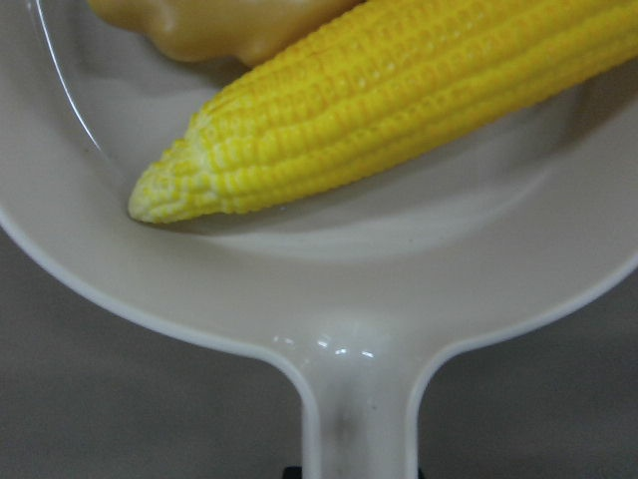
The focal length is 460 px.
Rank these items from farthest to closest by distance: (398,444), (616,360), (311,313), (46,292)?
(616,360) → (46,292) → (311,313) → (398,444)

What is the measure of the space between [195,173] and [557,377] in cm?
17.7

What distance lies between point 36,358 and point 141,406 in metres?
0.043

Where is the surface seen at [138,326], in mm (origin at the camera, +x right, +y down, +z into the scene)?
(-70, 33, 179)

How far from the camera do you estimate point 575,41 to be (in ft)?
0.422

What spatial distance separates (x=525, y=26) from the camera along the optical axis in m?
0.126

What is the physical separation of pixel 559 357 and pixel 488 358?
0.108 feet

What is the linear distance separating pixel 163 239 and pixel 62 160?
1.55 inches

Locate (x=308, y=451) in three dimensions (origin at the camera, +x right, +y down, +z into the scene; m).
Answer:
(-0.003, 0.058, 0.129)

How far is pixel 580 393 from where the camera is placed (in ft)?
0.683

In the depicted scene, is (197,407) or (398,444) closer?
(398,444)

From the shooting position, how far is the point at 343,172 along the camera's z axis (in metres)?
0.139

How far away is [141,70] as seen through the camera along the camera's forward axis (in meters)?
0.161

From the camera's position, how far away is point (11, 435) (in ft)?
0.588

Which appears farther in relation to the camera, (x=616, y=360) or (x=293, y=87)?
(x=616, y=360)

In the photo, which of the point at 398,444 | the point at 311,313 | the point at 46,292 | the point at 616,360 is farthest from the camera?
the point at 616,360

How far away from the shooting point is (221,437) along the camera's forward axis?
0.190 metres

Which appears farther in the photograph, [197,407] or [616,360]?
[616,360]

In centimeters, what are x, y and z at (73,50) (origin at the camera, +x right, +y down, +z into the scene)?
(-8.4, -6.6, 15.8)

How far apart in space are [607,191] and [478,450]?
0.125m

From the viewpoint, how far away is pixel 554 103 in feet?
0.587

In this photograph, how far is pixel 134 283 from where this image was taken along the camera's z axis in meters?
0.127

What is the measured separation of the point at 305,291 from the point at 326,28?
0.082 m
